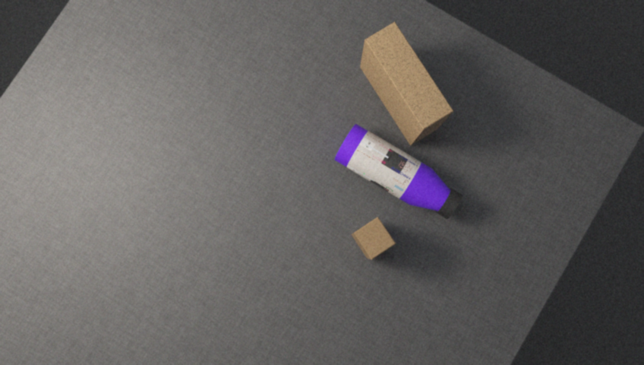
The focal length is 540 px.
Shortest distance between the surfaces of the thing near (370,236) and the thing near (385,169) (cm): 3.2
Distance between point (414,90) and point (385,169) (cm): 8.4
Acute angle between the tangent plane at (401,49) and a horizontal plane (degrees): 0
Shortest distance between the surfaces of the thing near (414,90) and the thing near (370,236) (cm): 9.1
